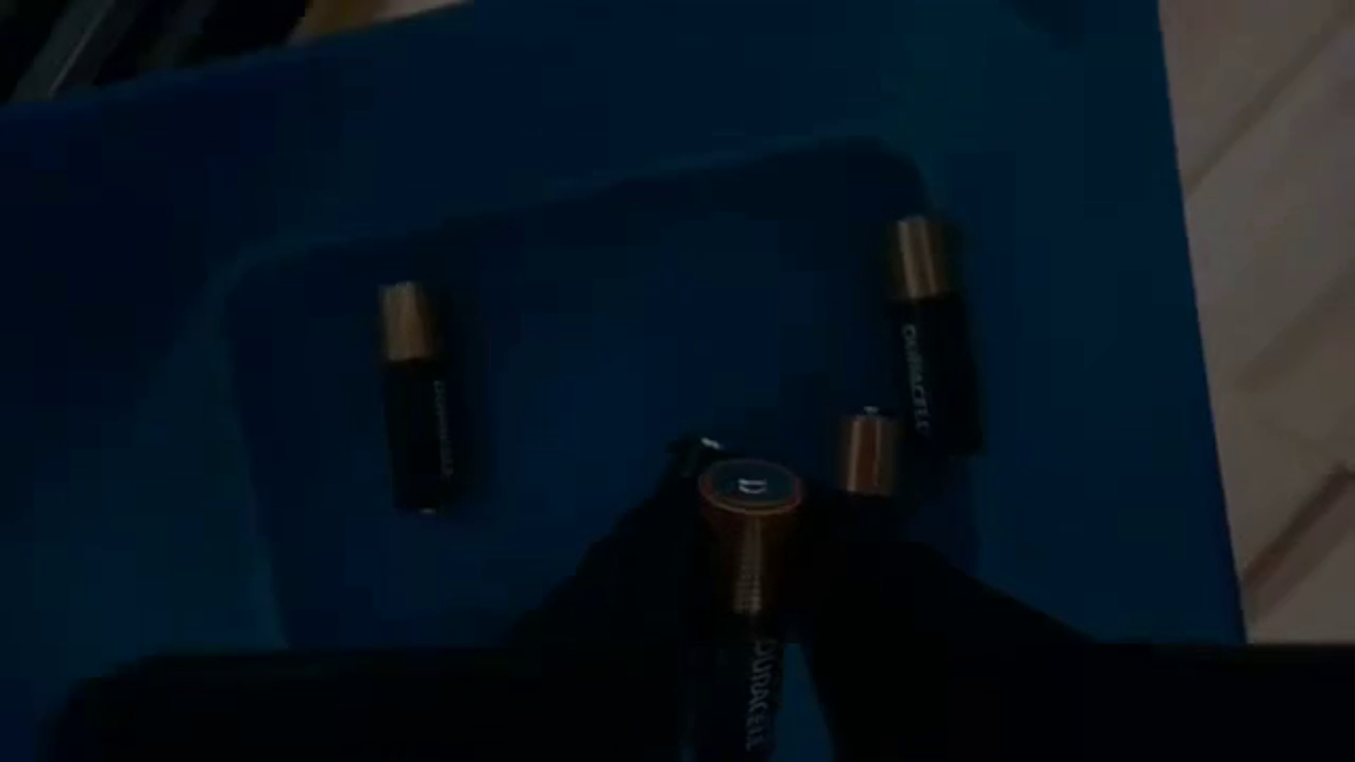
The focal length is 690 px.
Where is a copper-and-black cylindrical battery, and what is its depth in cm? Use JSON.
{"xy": [943, 422], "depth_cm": 13.7}
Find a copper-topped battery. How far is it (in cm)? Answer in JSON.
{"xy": [919, 252], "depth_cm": 13.5}
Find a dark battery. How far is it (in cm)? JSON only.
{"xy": [416, 388], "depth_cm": 14.6}
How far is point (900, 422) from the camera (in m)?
0.140
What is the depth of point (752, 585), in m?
0.091
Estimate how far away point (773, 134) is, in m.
0.144
